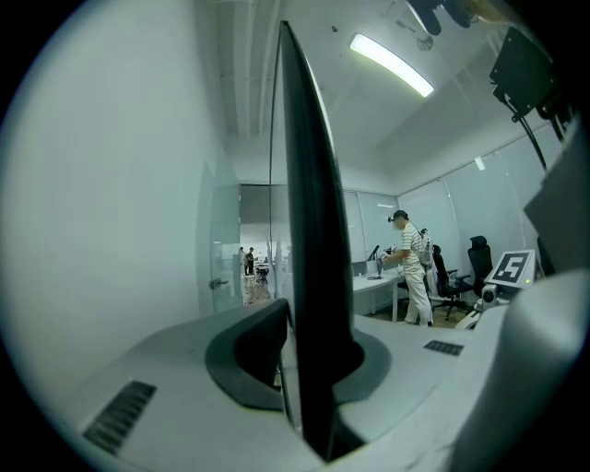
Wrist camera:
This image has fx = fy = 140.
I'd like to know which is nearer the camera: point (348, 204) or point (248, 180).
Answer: point (248, 180)
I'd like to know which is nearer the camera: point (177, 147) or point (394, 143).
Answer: point (177, 147)
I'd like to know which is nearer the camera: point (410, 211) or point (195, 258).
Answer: point (195, 258)
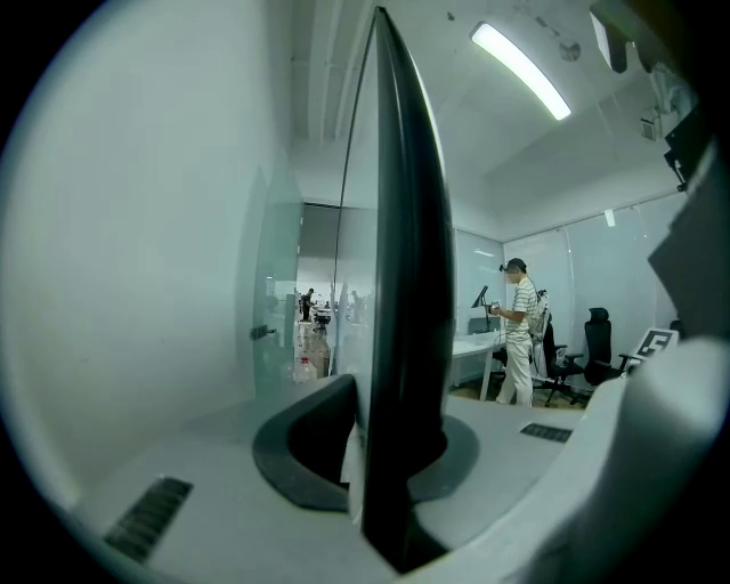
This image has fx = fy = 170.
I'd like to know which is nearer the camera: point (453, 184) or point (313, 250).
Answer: point (313, 250)
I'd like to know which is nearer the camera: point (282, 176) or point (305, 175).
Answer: point (282, 176)
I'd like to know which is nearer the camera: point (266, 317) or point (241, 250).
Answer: point (241, 250)
